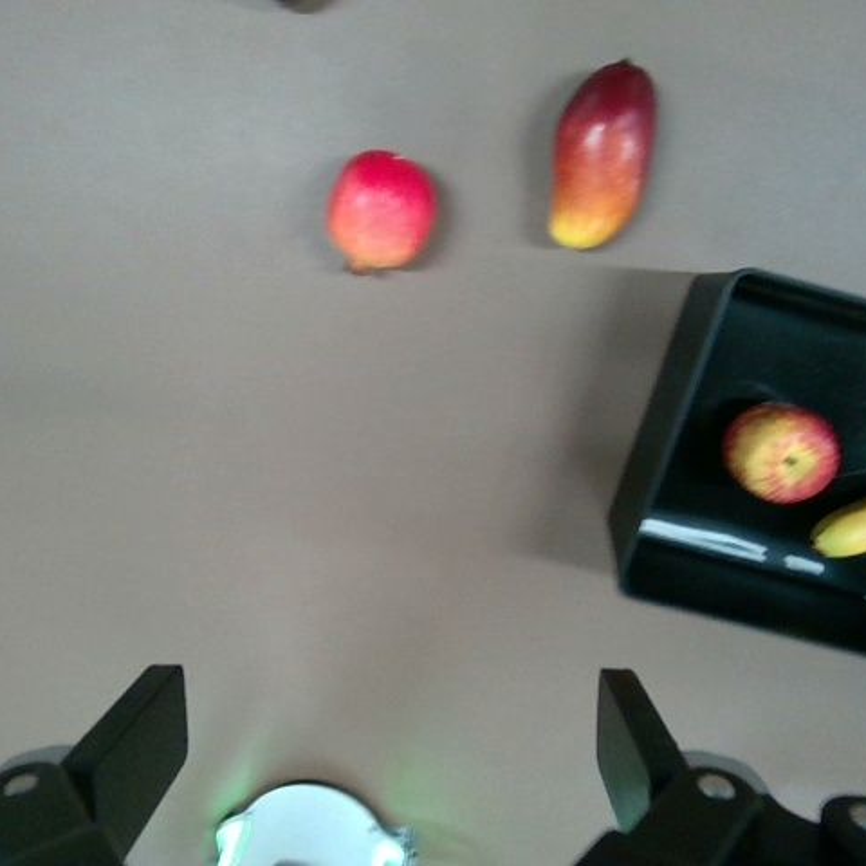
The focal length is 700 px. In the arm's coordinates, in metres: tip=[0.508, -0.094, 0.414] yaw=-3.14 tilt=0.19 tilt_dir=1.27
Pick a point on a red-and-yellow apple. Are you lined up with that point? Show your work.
Red-and-yellow apple: at (780, 450)
Spot straight below the gripper: (451, 379)
Error right in the image ≈ 0.239 m
Error up in the image ≈ -0.040 m
Image right, in the arm's axes = (cos(yaw), sin(yaw)) = (cos(-3.14), sin(-3.14)) = (-1.000, -0.002)
Image up, in the arm's axes = (-sin(yaw), cos(yaw)) = (0.002, -1.000)
Move = error right × image right + error up × image up = 0.239 × (-1.000, -0.002) + (-0.040) × (0.002, -1.000) = (-0.239, 0.040) m
New position = tip + move = (0.508, -0.094) + (-0.239, 0.040) = (0.269, -0.054) m
Distance to move = √((-0.239)² + 0.040²) = 0.242 m
Lined up (within 0.02 m)? 0.242 ≥ 0.02, so no
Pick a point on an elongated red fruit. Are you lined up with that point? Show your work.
Elongated red fruit: at (603, 143)
Spot straight below the gripper: (451, 379)
Error right in the image ≈ 0.103 m
Error up in the image ≈ 0.169 m
Image right, in the arm's axes = (cos(yaw), sin(yaw)) = (cos(-3.14), sin(-3.14)) = (-1.000, -0.002)
Image up, in the arm's axes = (-sin(yaw), cos(yaw)) = (0.002, -1.000)
Move = error right × image right + error up × image up = 0.103 × (-1.000, -0.002) + 0.169 × (0.002, -1.000) = (-0.103, -0.169) m
New position = tip + move = (0.508, -0.094) + (-0.103, -0.169) = (0.405, -0.263) m
Distance to move = √((-0.103)² + (-0.169)²) = 0.198 m
Lined up (within 0.02 m)? 0.198 ≥ 0.02, so no
